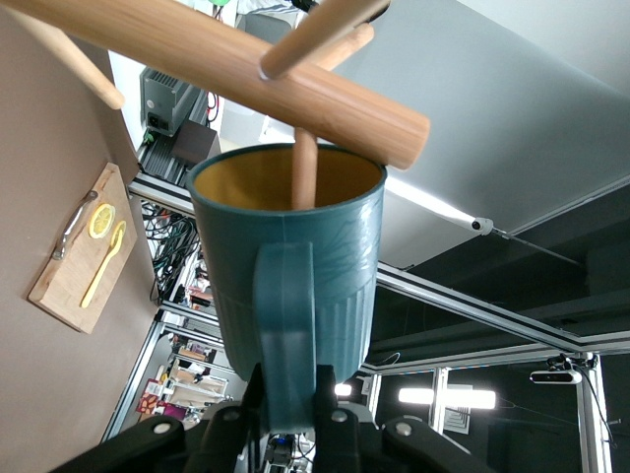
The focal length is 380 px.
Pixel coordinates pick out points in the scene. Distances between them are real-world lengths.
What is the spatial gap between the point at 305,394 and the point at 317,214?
0.06 meters

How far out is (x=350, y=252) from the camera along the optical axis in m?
0.14

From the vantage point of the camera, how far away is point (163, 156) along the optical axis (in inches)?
31.63

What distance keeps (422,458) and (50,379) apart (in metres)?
0.85

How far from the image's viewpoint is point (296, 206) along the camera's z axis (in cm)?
17.1

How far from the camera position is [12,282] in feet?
1.52

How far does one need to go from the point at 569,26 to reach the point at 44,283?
262.1 centimetres

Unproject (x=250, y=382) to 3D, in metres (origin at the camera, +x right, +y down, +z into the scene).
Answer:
(-0.025, 0.053, 0.141)

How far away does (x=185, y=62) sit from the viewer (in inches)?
5.32

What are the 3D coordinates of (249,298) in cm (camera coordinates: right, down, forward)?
(-2.6, 2.2, 14.6)

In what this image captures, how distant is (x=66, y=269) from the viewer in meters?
0.56

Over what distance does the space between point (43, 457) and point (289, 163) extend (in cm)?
105.5

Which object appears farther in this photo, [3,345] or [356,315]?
[3,345]

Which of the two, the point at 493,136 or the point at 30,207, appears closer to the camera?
the point at 30,207

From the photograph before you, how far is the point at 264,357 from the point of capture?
12.7 cm

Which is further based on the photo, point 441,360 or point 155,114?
point 441,360

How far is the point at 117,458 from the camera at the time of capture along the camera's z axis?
9.5 cm

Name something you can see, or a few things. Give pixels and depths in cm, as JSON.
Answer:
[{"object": "central post", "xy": [246, 73], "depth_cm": 13.6}]
